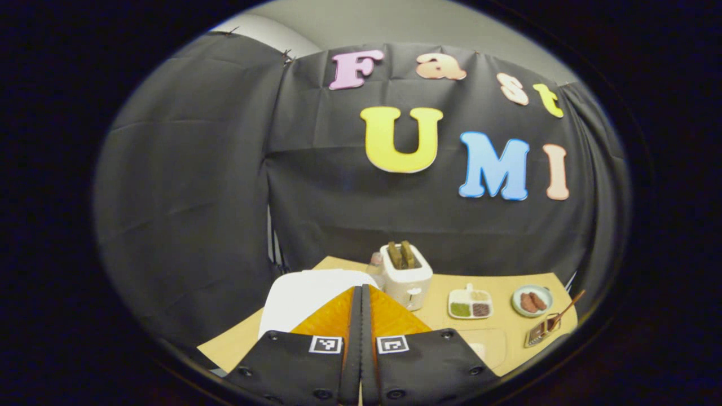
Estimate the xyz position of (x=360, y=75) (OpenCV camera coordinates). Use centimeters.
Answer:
(-0.7, -77.5, 71.7)

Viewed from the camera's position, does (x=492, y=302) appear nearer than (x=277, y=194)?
Yes

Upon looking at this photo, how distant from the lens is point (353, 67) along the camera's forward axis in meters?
0.706

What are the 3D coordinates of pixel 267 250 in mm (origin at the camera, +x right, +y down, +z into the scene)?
(-554, 305, 932)

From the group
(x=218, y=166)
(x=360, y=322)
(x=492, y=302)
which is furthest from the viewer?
(x=218, y=166)

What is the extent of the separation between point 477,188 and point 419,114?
45.7 cm

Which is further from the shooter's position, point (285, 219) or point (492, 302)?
point (285, 219)

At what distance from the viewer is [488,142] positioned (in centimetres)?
62.6

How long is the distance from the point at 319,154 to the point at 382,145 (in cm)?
30.6

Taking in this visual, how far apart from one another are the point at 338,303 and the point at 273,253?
3.633 feet

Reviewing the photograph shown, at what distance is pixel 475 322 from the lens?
14.83 inches

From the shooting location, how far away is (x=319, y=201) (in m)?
0.877

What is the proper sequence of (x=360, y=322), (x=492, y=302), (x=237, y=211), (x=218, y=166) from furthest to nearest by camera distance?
(x=237, y=211), (x=218, y=166), (x=492, y=302), (x=360, y=322)

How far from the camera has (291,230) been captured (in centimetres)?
96.3

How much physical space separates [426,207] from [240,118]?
1.026 metres

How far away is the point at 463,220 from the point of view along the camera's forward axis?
0.728 m

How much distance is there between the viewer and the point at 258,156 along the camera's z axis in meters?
0.815

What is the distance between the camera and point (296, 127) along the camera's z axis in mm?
831

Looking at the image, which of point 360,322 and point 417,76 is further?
point 417,76

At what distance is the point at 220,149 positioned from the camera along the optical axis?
1.938 ft

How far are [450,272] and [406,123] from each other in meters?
0.863

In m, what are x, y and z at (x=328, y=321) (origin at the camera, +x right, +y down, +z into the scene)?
(-0.021, 0.083, 0.089)

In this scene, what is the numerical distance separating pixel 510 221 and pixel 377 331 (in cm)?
91.7
